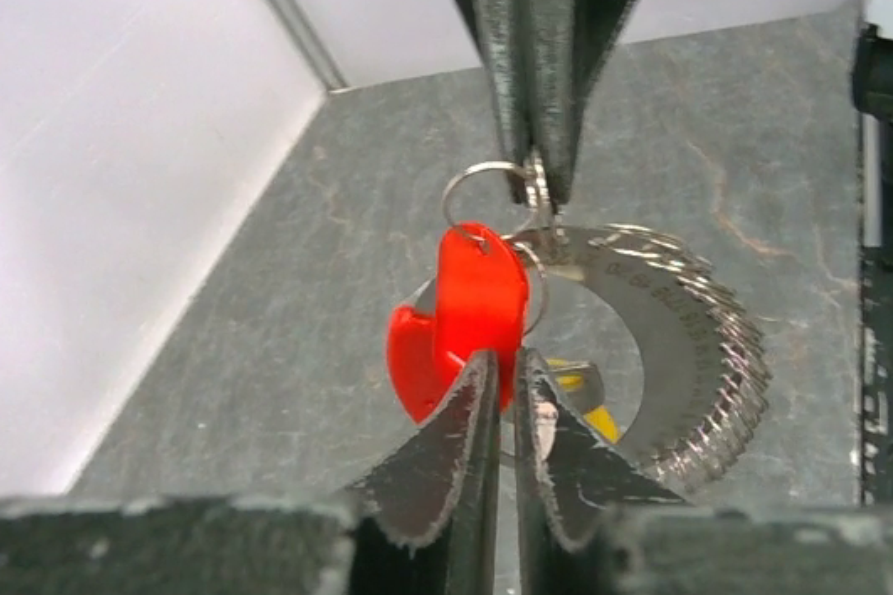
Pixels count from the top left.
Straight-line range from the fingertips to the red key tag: 0.01 m.
